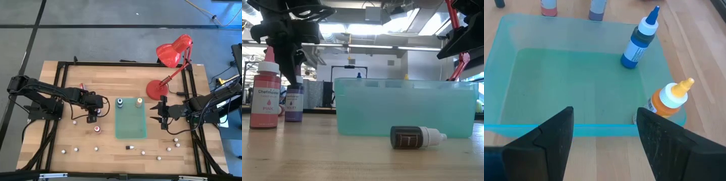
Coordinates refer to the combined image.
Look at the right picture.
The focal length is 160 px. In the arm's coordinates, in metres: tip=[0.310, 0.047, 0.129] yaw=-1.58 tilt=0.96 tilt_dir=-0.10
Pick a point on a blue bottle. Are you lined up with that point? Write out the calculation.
Blue bottle: pixel (640, 41)
Going straight down, the gripper lands at: (584, 160)
Gap right in the picture ≈ 0.079 m
Gap up in the picture ≈ 0.170 m
Picture right, in the arm's axes = (cos(yaw), sin(yaw)) = (cos(-1.58), sin(-1.58)) = (-0.009, -1.000)
Picture up, in the arm's axes = (-sin(yaw), cos(yaw)) = (1.000, -0.009)
Move = gap right × picture right + gap up × picture up = 0.079 × (-0.009, -1.000) + 0.170 × (1.000, -0.009) = (0.169, -0.081) m
New position = tip + move = (0.310, 0.047) + (0.169, -0.081) = (0.479, -0.034) m
Distance to move = √(0.169² + (-0.081)²) = 0.187 m
Lined up (within 0.02 m)? 0.187 ≥ 0.02, so no
